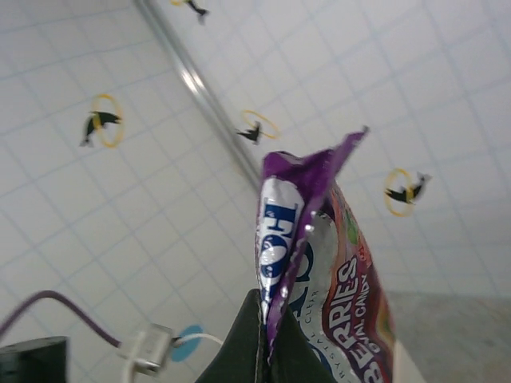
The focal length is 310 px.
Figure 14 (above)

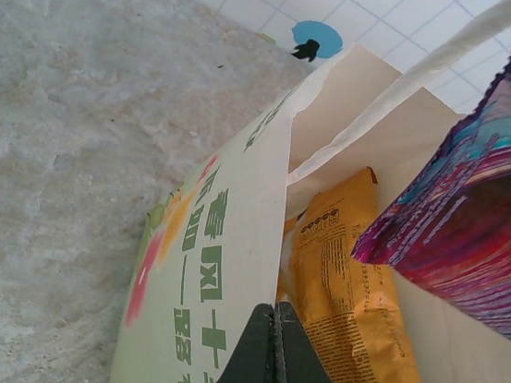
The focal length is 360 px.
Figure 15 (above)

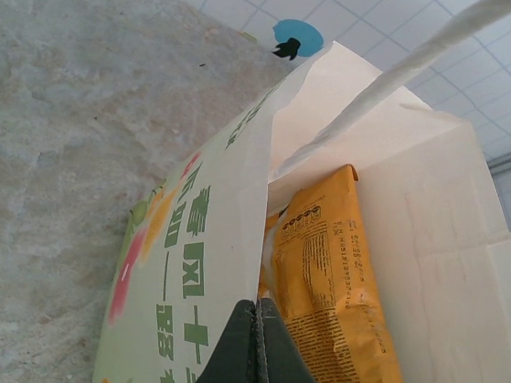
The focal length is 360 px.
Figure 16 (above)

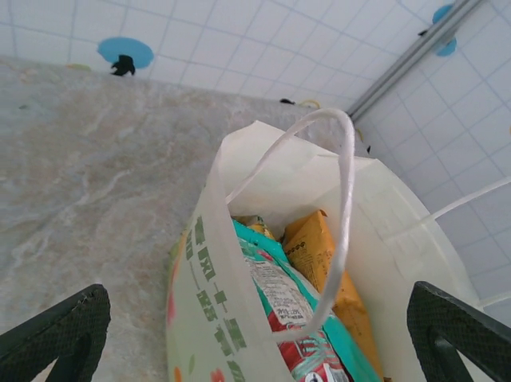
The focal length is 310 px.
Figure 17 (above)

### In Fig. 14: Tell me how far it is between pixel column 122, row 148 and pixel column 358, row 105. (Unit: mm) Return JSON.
{"estimate_mm": 474}

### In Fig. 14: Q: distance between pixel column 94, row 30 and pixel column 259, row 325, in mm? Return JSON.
{"estimate_mm": 778}

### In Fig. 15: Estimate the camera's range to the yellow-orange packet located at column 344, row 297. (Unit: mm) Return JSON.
{"estimate_mm": 213}

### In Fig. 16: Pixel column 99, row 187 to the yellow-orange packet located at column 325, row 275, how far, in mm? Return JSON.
{"estimate_mm": 236}

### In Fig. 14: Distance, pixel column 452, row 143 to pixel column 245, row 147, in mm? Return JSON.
{"estimate_mm": 459}

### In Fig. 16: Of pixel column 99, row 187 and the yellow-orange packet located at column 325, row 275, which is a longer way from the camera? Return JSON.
{"estimate": "pixel column 99, row 187"}

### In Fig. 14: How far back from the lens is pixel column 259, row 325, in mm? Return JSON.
{"estimate_mm": 71}

